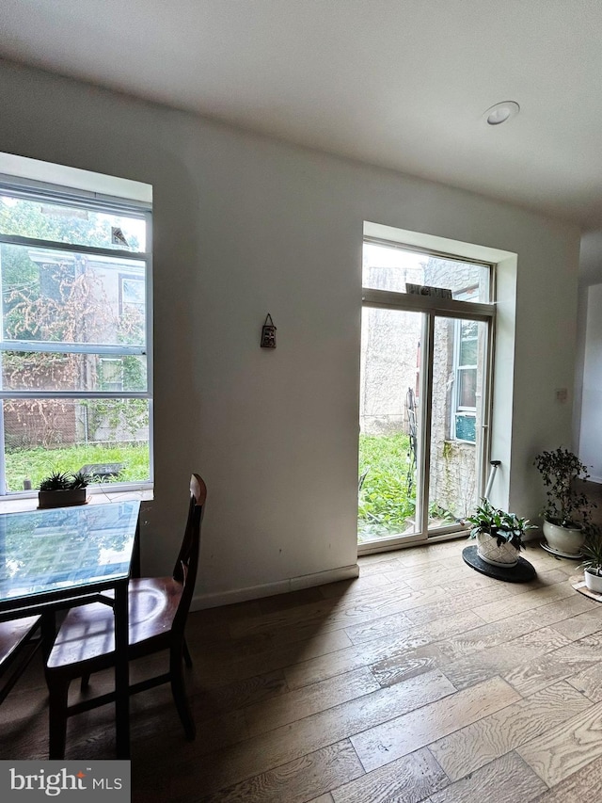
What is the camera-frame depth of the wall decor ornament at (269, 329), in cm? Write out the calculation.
Edge pixels: (269, 313), (268, 349)
Actual size parallel to the image plane: about 22.3 cm
Apparent size = sqrt((269 - 268)^2 + (349 - 313)^2) = 36 px
Focal length: about 320 px
Distance = focal length * actual size / apparent size = 320 * 22.3 / 36 = 198.2 cm
